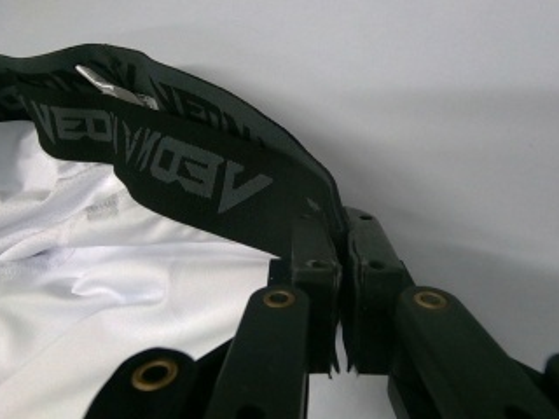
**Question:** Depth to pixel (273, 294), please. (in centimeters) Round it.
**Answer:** Its depth is about 7 cm.

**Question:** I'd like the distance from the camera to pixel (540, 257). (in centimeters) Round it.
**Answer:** It's 10 cm away.

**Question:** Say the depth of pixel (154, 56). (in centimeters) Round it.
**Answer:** Somewhere near 22 cm.

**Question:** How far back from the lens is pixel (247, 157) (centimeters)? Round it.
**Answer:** Looks like 14 cm.

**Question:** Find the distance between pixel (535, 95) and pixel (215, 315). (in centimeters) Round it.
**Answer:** Straight line: 12 cm.

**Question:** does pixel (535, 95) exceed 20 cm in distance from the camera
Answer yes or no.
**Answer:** No

